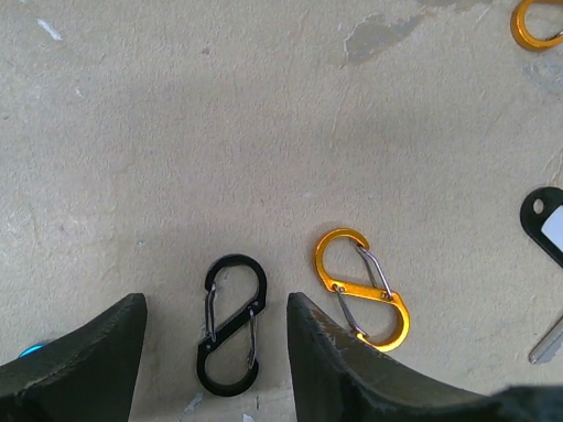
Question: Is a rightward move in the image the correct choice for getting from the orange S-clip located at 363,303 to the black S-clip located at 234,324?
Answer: no

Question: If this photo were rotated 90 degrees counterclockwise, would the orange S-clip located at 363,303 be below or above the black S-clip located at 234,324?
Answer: above

